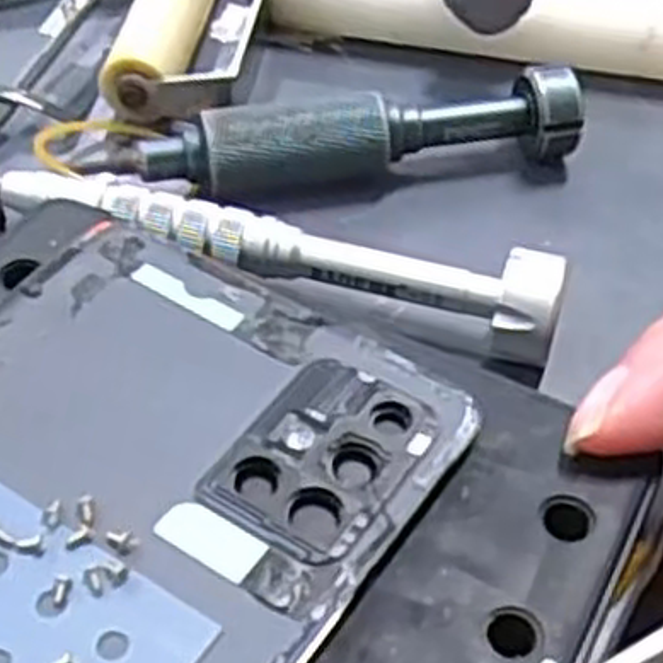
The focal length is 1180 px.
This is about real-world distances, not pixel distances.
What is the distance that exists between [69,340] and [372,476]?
5.2 centimetres

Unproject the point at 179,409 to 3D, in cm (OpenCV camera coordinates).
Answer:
(-2.2, 1.1, 17.1)

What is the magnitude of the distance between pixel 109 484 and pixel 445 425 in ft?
0.156

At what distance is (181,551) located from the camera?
0.506 ft

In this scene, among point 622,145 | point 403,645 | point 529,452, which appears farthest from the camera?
point 622,145

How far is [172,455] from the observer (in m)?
0.164

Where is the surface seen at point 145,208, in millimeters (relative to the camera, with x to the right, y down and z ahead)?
(-32, -21, 206)

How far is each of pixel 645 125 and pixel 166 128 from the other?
99 millimetres

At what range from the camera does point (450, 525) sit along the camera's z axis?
161 mm

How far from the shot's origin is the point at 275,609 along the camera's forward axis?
0.149 meters

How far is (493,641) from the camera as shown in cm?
15.0

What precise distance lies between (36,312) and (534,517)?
0.080 metres

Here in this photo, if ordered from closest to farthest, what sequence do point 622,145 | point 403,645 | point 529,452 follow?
point 403,645 < point 529,452 < point 622,145

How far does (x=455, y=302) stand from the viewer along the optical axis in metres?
0.199

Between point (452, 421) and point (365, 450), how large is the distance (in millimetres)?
13

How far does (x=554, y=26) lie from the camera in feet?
0.819

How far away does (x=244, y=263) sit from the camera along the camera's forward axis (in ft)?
0.667

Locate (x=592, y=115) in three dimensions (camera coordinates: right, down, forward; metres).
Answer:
(0.054, -0.045, 0.247)

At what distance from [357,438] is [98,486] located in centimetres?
3.7

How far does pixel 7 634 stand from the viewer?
14.5 cm

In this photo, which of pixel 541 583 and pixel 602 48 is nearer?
pixel 541 583

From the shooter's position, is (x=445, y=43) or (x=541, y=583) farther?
(x=445, y=43)

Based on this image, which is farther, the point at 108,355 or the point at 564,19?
the point at 564,19
